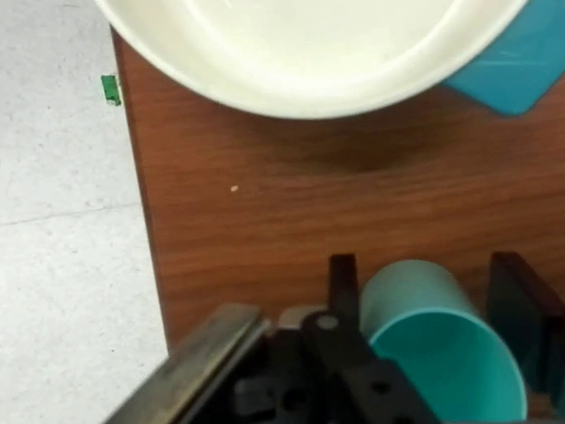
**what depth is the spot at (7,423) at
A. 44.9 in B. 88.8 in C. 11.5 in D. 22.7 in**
A.

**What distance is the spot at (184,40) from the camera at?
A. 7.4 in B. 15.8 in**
A.

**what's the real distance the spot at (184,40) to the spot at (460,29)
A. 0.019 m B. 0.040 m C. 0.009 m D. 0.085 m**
D.

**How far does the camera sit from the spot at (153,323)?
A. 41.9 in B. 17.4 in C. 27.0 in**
A.

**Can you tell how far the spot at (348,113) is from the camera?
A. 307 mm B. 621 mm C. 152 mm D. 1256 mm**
C.

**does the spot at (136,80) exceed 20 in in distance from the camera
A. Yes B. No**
B.

